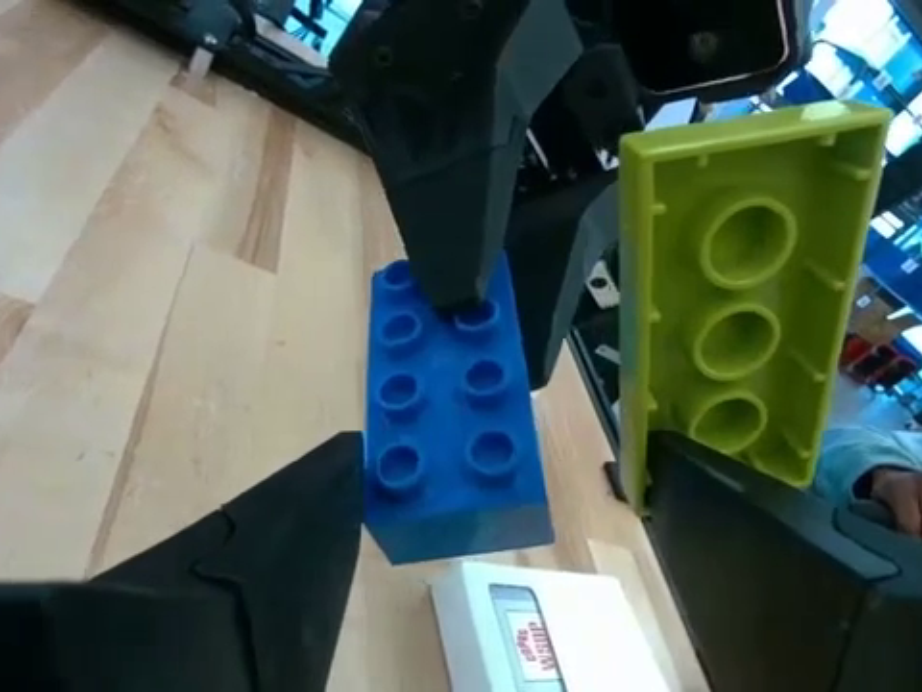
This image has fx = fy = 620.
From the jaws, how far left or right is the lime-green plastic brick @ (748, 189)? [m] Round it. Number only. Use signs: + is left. -0.03
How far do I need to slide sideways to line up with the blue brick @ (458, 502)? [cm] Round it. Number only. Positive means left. 1
